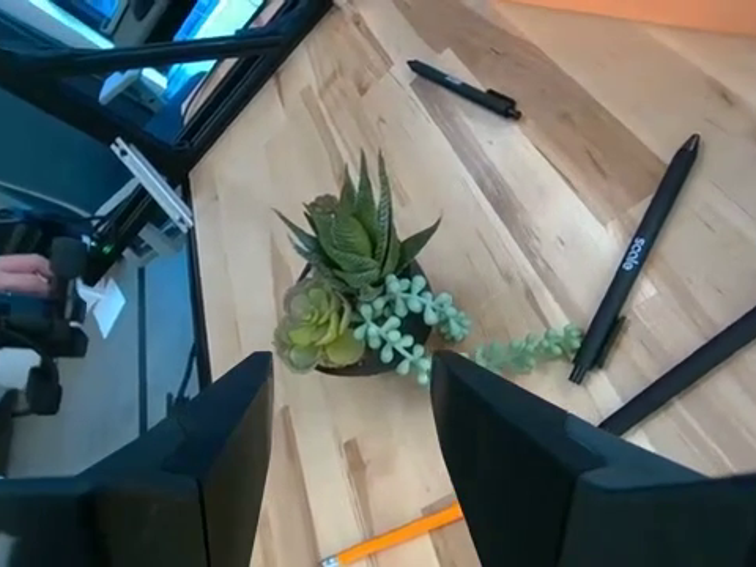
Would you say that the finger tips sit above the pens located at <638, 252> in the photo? No
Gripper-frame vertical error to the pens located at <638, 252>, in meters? 0.022 metres down
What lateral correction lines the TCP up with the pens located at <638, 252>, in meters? 0.160 metres right
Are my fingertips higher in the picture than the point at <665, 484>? Yes
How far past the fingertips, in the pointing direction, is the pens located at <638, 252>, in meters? Around 0.157 metres
